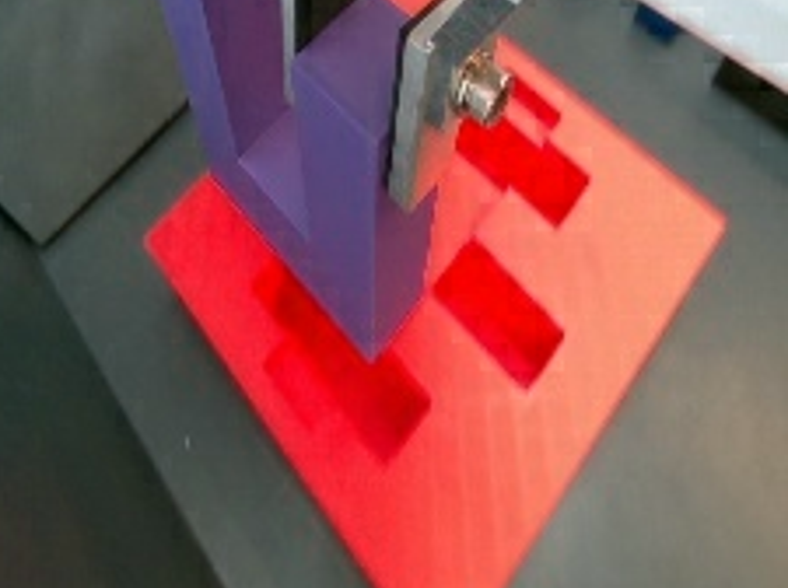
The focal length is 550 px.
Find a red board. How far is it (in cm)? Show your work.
Location: (562, 253)
Edge pixels: (285, 454), (682, 186)
Span in the image = sqrt((682 - 285)**2 + (454 - 186)**2) = 479 px
Physical span ~ 24.1 cm
Depth = focal length * physical span / span in the image = 550 * 24.1 / 479 = 27.7 cm
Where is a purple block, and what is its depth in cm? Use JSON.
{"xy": [309, 173], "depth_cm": 16.9}
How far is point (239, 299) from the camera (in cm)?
30.1
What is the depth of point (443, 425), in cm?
26.6
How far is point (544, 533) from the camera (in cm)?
29.1
